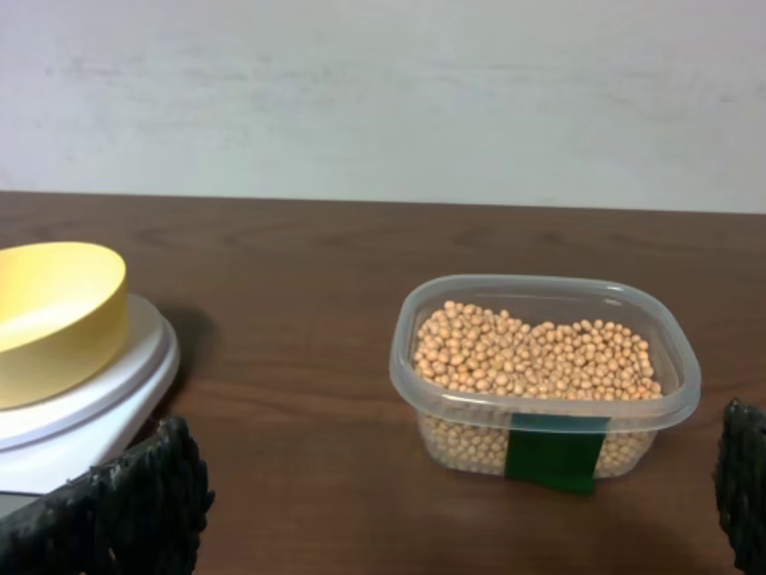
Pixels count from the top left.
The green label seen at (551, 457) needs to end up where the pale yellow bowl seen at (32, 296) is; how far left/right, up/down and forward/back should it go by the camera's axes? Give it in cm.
32.3 cm to the left, then 8.3 cm up, then 6.0 cm forward
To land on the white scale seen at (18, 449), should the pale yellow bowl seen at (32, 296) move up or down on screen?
down
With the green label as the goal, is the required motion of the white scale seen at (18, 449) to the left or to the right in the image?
right
